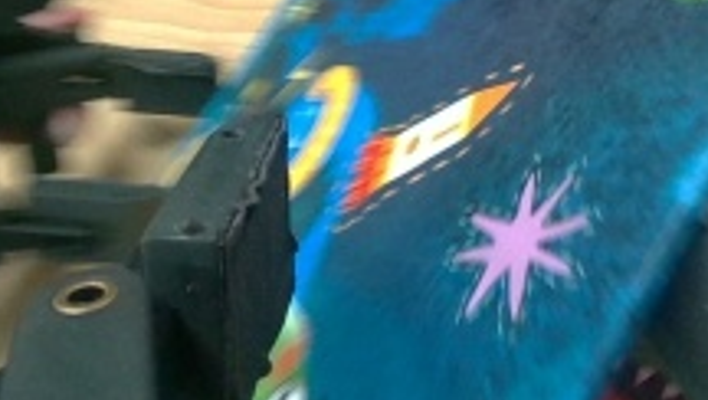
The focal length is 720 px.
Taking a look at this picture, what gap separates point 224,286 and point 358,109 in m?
0.106

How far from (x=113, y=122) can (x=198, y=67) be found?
0.088 metres

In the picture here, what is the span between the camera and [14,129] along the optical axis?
0.259 meters

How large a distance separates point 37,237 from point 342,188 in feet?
0.292

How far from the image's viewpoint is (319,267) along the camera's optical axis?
0.454 ft

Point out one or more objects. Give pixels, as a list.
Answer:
- cartoon cover (552, 109)

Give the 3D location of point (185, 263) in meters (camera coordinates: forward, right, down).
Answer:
(0.072, -0.016, 0.006)

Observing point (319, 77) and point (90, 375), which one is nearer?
point (90, 375)

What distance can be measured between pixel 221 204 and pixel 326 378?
5.0 centimetres

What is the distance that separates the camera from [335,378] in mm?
112

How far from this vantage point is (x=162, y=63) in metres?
0.268

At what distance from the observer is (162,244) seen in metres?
0.072

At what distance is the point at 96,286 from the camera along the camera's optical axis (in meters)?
0.072

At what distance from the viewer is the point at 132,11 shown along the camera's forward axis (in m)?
0.397

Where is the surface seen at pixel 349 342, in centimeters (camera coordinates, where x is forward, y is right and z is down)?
(10.7, -0.1, 2.1)

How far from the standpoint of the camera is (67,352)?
0.203 ft
